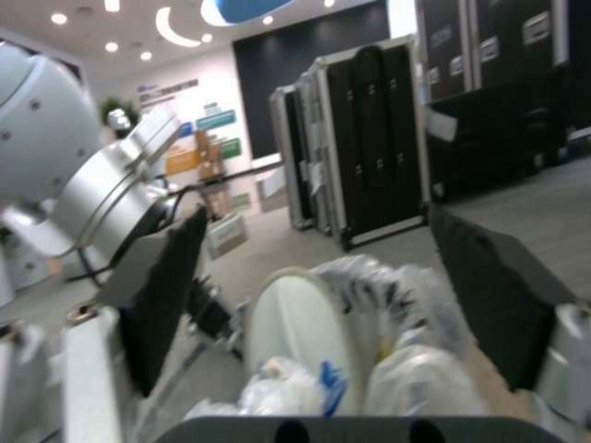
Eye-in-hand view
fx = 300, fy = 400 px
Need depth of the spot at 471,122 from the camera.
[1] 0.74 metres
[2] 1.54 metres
2
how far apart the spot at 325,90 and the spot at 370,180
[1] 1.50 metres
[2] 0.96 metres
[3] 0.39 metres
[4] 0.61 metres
3
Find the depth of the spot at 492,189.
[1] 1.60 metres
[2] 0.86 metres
1
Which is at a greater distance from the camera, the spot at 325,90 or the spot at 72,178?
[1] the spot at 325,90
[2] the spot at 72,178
1
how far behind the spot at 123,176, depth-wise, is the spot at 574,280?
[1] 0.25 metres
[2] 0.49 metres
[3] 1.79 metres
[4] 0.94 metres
2
